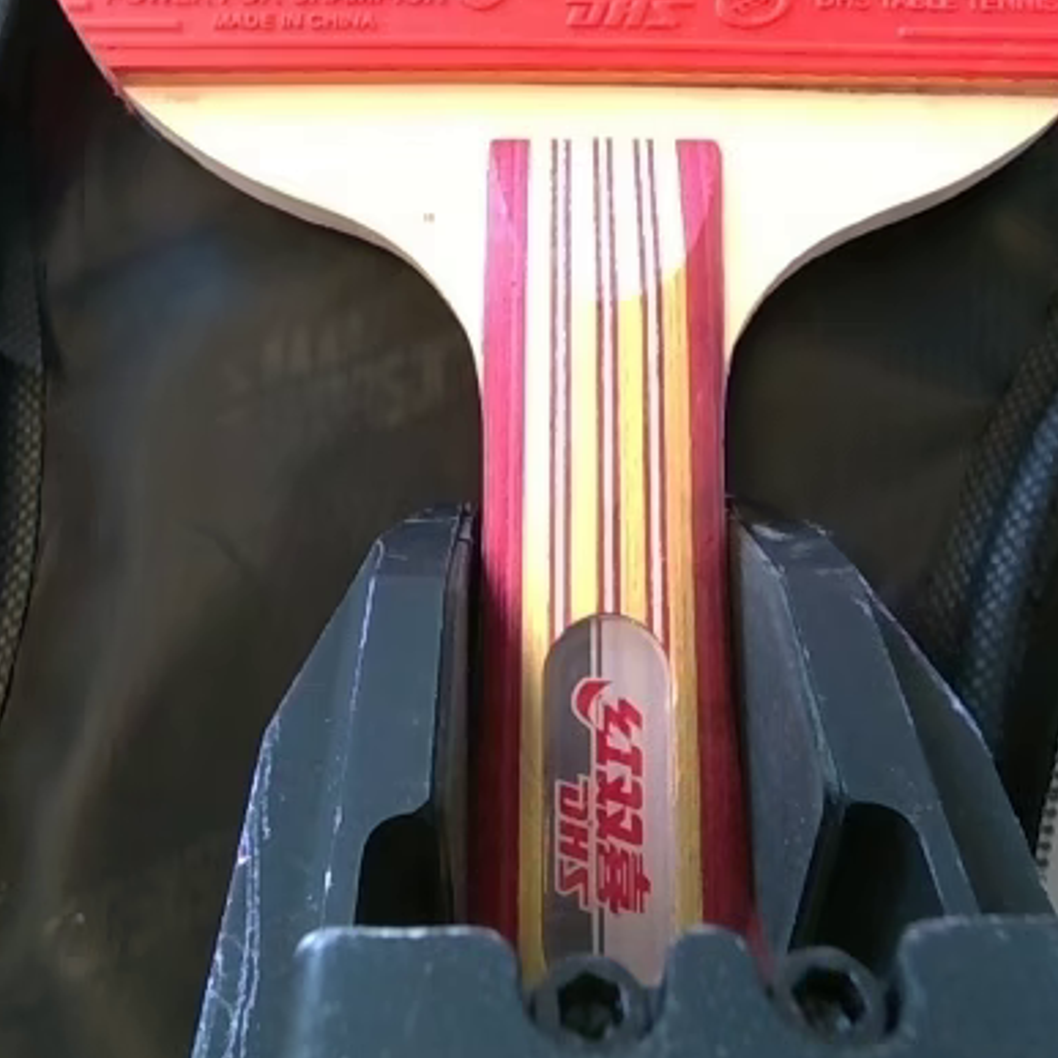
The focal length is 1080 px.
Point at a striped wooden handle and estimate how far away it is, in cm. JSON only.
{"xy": [611, 829], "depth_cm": 9.9}
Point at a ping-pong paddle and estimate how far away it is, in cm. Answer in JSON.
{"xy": [605, 66], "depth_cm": 12.3}
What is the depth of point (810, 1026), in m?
0.059
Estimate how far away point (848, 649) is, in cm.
8.8
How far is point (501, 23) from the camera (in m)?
0.123
